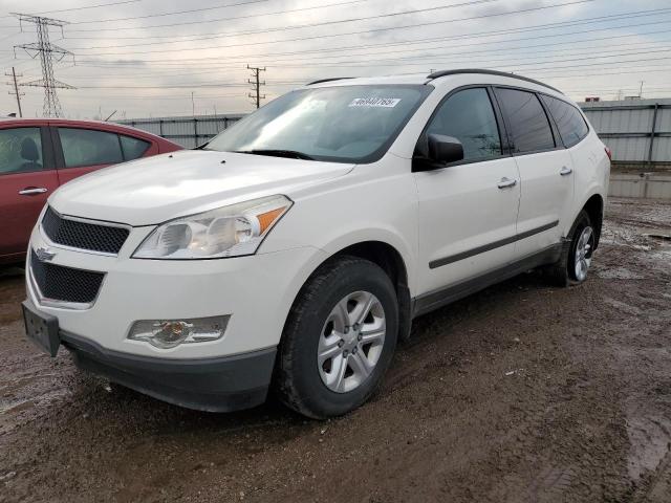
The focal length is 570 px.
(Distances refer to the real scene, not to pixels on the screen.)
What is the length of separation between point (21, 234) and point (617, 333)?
5.09 meters

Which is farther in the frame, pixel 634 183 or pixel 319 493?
pixel 634 183

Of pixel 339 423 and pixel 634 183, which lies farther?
pixel 634 183

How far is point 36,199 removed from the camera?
5191 mm

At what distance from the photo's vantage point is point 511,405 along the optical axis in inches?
123

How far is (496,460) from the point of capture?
262 centimetres

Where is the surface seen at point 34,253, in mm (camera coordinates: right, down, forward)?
(-1557, 8, 2947)

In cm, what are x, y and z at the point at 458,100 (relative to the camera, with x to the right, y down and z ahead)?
(82, -101, 380)

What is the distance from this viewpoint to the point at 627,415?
305 cm

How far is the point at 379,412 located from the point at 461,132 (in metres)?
1.91

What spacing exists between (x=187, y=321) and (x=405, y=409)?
52.6 inches

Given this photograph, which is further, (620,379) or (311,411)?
(620,379)

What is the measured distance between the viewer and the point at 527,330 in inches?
170

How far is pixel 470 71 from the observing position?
400cm

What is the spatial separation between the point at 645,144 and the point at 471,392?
27293mm

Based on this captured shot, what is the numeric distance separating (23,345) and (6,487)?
1.75 meters

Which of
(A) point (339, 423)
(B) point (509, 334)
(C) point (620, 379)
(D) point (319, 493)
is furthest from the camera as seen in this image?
(B) point (509, 334)

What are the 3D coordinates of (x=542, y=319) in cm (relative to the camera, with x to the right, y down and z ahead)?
(166, 54, 458)

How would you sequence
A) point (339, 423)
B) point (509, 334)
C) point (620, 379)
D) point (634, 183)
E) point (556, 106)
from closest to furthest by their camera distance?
1. point (339, 423)
2. point (620, 379)
3. point (509, 334)
4. point (556, 106)
5. point (634, 183)

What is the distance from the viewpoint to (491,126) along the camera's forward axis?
13.4ft

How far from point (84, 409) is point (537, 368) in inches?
106

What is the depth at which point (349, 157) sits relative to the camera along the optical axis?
3162 mm

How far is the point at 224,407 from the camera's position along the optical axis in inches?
101
